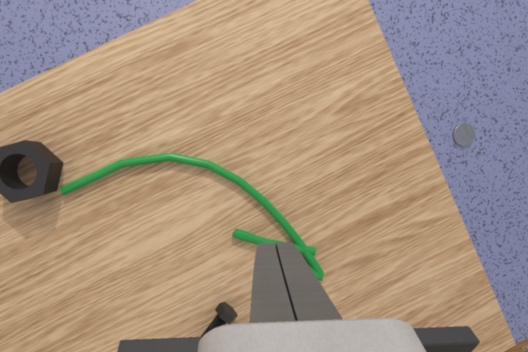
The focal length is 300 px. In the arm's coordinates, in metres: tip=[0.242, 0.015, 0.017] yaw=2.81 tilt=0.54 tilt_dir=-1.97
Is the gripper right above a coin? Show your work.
Coin: pixel (463, 134)
Going straight down, the gripper lands at: (245, 210)
Gap right in the picture ~ 0.184 m
Gap up in the picture ~ 0.059 m
Picture right, in the arm's axes = (cos(yaw), sin(yaw)) = (cos(2.81), sin(2.81)) = (-0.946, 0.326)
Picture up, in the arm's axes = (-sin(yaw), cos(yaw)) = (-0.326, -0.946)
Move = gap right * picture right + gap up * picture up = 0.184 * (-0.946, 0.326) + 0.059 * (-0.326, -0.946) = (-0.193, 0.004) m
New position = tip + move = (0.242, 0.015) + (-0.193, 0.004) = (0.049, 0.019) m
Length of the move = sqrt((-0.193)**2 + 0.004**2) = 0.193 m
Lined up (within 0.02 m)? 0.193 >= 0.02, so no
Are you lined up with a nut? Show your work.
Nut: pixel (9, 175)
Going straight down, the gripper lands at: (245, 210)
Gap right in the picture ~ -0.171 m
Gap up in the picture ~ 0.033 m
Picture right, in the arm's axes = (cos(yaw), sin(yaw)) = (cos(2.81), sin(2.81)) = (-0.946, 0.326)
Picture up, in the arm's axes = (-sin(yaw), cos(yaw)) = (-0.326, -0.946)
Move = gap right * picture right + gap up * picture up = -0.171 * (-0.946, 0.326) + 0.033 * (-0.326, -0.946) = (0.151, -0.087) m
New position = tip + move = (0.242, 0.015) + (0.151, -0.087) = (0.393, -0.072) m
Length of the move = sqrt(0.151**2 + (-0.087)**2) = 0.174 m
Lined up (within 0.02 m)? 0.174 >= 0.02, so no
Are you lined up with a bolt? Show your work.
Bolt: pixel (222, 317)
Going straight down, the gripper lands at: (245, 210)
Gap right in the picture ~ -0.020 m
Gap up in the picture ~ -0.078 m
Picture right, in the arm's axes = (cos(yaw), sin(yaw)) = (cos(2.81), sin(2.81)) = (-0.946, 0.326)
Picture up, in the arm's axes = (-sin(yaw), cos(yaw)) = (-0.326, -0.946)
Move = gap right * picture right + gap up * picture up = -0.020 * (-0.946, 0.326) + (-0.078) * (-0.326, -0.946) = (0.044, 0.067) m
New position = tip + move = (0.242, 0.015) + (0.044, 0.067) = (0.286, 0.082) m
Length of the move = sqrt(0.044**2 + 0.067**2) = 0.080 m
Lined up (within 0.02 m)? 0.080 >= 0.02, so no
